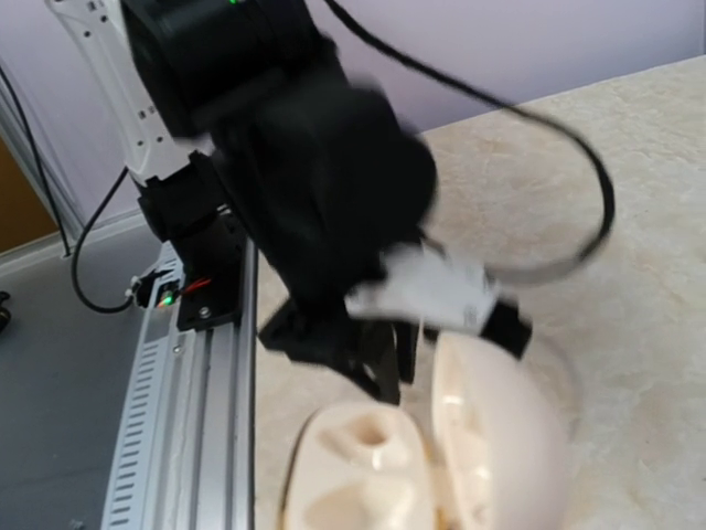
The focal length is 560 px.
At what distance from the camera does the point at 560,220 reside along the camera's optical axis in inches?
20.91

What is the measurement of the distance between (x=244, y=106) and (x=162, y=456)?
31.8 cm

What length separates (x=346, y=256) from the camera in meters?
0.217

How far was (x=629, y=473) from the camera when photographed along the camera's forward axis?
32.6cm

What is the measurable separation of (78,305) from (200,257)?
0.651 ft

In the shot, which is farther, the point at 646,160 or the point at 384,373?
the point at 646,160

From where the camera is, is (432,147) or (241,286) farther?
(432,147)

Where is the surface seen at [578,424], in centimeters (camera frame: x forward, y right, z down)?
(36.4, 15.9, 11.0)

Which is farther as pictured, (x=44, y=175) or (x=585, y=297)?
(x=44, y=175)

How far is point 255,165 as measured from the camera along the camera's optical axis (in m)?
0.256

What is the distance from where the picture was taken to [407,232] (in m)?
0.228

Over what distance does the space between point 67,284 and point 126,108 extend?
353mm

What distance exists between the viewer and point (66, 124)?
2.391 ft

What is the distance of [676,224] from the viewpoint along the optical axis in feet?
1.573

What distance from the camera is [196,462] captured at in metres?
0.431

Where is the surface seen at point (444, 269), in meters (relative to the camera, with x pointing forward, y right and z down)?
(0.292, 0.051, 0.002)

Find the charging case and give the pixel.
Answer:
(485, 431)

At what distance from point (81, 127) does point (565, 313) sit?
2.189 feet
